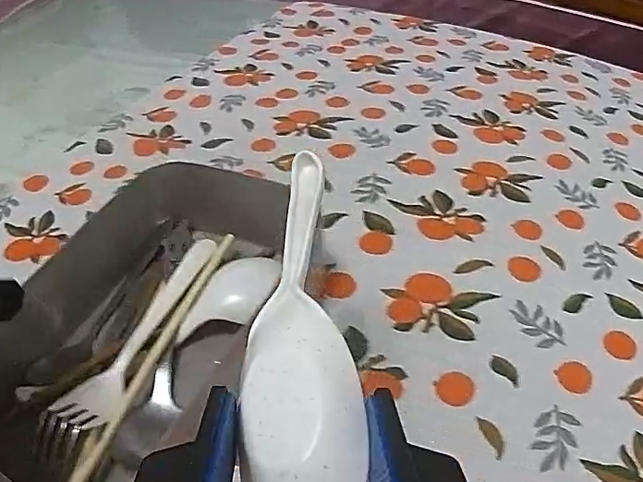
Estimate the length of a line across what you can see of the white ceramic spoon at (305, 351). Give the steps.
Physical size ≈ 2.3 cm
Edge pixels: (246, 353), (348, 351)
Size in pixels = sqrt((348 - 246)^2 + (353 - 351)^2) = 102 px
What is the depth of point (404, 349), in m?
0.298
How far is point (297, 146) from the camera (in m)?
0.448
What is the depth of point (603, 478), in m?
0.231
